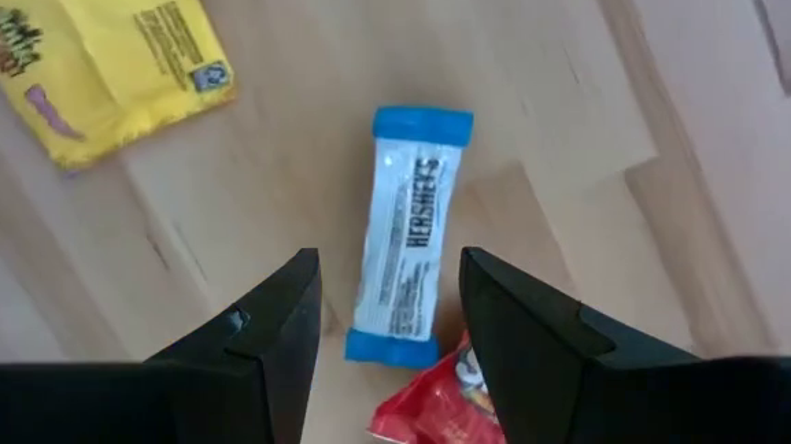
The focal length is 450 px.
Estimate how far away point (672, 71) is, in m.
0.150
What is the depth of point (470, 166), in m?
0.162
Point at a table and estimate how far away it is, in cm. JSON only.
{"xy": [568, 77], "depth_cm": 15.3}
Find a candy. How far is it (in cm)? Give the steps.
Location: (410, 235)
Edges: (392, 364), (424, 109)
Size in the image = sqrt((424 - 392)^2 + (364 - 109)^2) = 257 px
Actual size: about 9.2 cm
Distance from the camera = focal length * actual size / size in the image = 450 * 9.2 / 257 = 16.1 cm
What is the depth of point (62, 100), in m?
0.157
